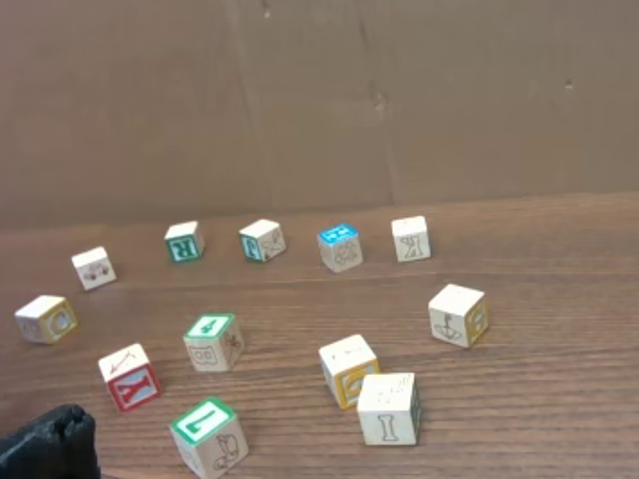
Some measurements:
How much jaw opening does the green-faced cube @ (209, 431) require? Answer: About 35 millimeters.
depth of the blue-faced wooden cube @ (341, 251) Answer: About 527 millimeters.
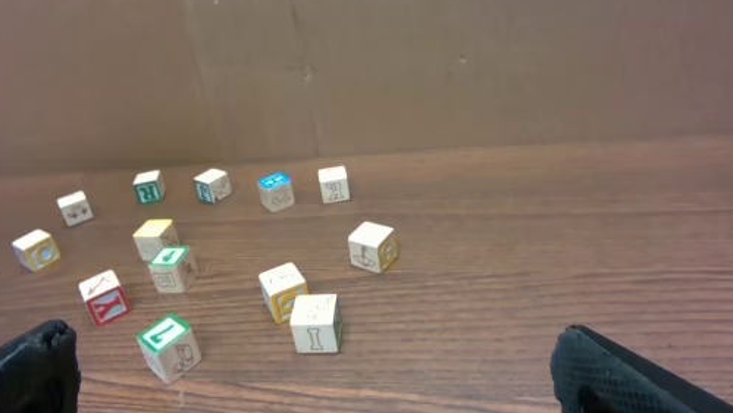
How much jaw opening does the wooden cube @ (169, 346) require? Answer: About 37 millimeters.
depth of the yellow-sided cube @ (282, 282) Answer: About 370 millimeters.
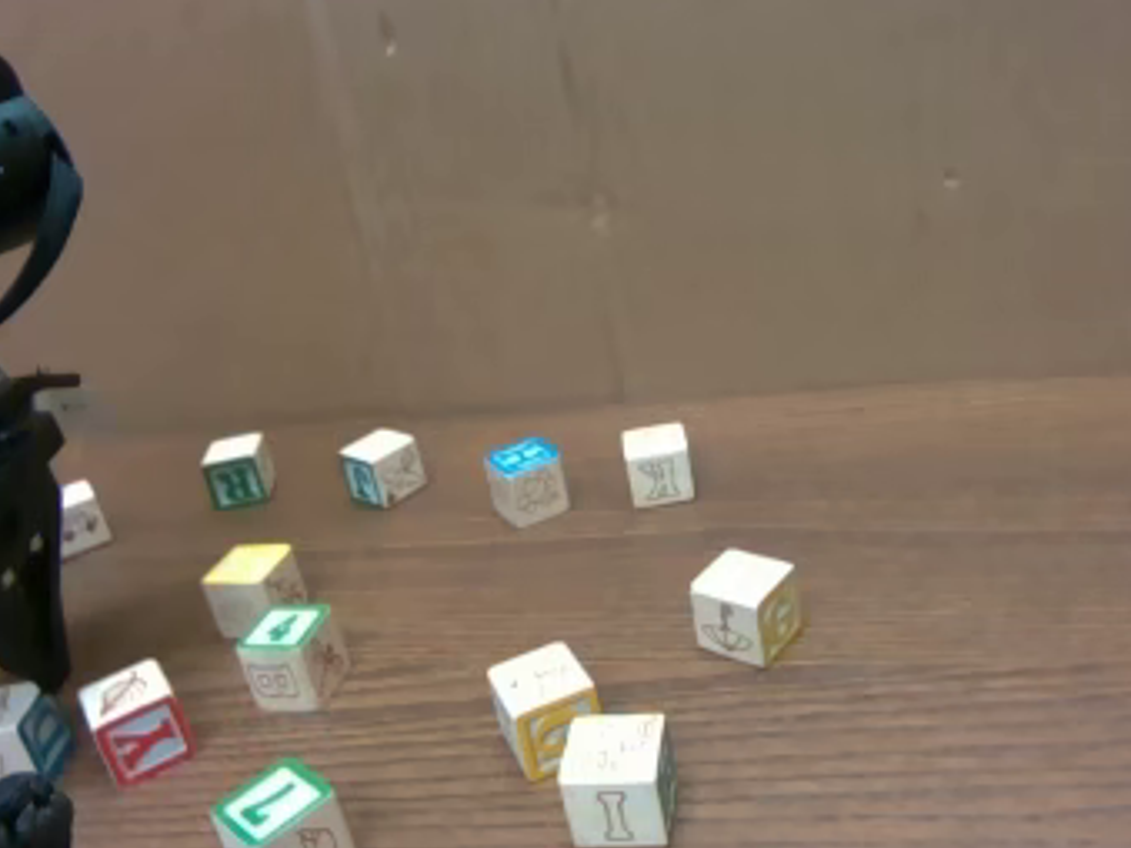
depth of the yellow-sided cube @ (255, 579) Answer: About 468 millimeters.
